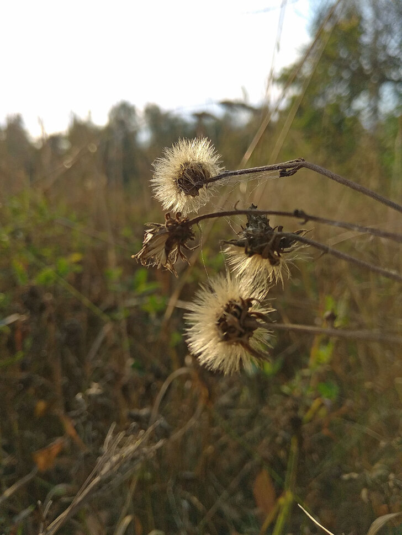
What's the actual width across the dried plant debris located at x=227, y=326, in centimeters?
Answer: 2.1 centimeters.
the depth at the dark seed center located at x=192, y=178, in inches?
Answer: 5.6 inches.
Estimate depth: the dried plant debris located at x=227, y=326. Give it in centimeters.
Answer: 14.7 centimeters.
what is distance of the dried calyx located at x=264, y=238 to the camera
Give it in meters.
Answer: 0.138 meters.
